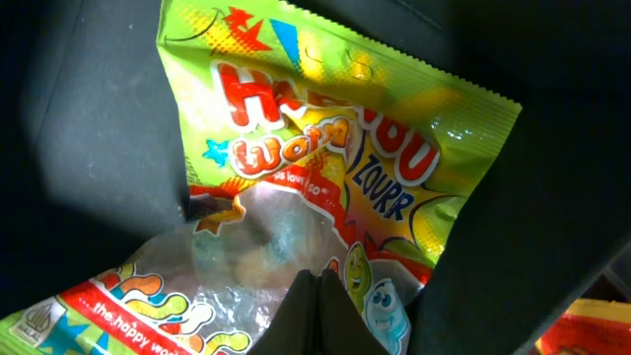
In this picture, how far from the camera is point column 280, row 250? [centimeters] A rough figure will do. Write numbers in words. eleven centimetres
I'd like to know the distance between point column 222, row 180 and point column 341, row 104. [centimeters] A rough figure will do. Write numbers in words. six centimetres
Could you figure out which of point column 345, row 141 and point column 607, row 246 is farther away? point column 345, row 141
